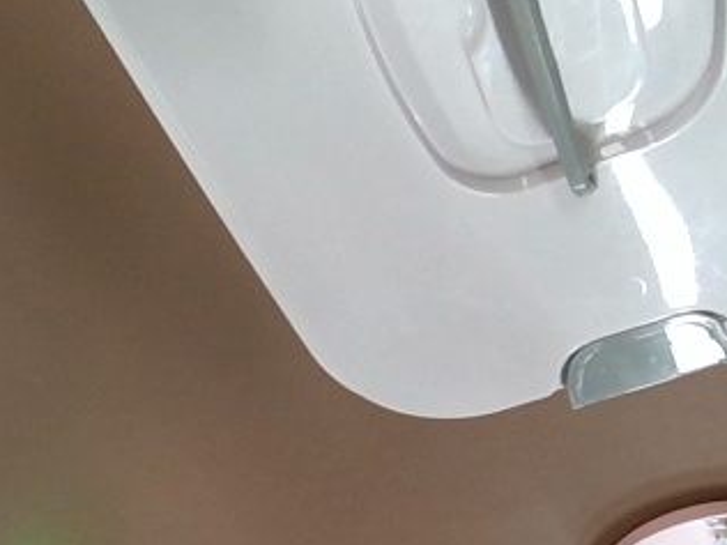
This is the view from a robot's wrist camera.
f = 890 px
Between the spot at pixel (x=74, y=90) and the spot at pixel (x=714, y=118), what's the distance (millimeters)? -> 289mm
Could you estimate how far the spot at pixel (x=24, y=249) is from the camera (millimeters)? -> 486mm
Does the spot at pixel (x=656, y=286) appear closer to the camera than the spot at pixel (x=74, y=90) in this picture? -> Yes
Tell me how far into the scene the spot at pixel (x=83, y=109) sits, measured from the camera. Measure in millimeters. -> 436mm
